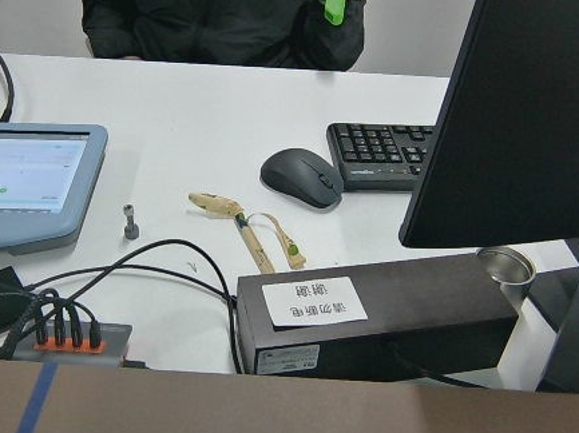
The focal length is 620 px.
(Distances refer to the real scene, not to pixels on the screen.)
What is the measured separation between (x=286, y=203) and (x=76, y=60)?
0.492m

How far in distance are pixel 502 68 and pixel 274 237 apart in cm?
35.8

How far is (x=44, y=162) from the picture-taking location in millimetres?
715

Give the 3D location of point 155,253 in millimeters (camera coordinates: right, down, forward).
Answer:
(-143, 39, 656)

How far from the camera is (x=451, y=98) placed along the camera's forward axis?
395 millimetres

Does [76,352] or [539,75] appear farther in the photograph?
[76,352]

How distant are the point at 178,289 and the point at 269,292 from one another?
12.8cm

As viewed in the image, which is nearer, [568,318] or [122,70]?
[568,318]

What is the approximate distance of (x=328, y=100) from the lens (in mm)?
948

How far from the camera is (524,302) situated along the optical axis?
0.646 m

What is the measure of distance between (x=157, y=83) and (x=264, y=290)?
20.86 inches

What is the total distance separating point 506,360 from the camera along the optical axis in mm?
589

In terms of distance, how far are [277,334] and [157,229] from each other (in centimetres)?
24.6

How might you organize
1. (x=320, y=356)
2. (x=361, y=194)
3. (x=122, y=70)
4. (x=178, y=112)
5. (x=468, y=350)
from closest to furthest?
1. (x=320, y=356)
2. (x=468, y=350)
3. (x=361, y=194)
4. (x=178, y=112)
5. (x=122, y=70)

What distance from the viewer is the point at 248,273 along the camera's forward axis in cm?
64.5

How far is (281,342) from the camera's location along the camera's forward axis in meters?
0.493

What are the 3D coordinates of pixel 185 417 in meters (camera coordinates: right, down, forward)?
(-0.066, 0.126, 0.393)

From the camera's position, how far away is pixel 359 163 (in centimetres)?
78.6

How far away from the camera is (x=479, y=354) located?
56.0cm

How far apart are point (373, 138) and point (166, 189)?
28.7 cm

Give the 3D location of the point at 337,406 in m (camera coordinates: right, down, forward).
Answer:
(0.031, 0.123, 0.410)

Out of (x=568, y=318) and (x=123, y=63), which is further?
(x=123, y=63)

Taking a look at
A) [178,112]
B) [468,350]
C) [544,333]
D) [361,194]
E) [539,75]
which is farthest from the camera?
[178,112]
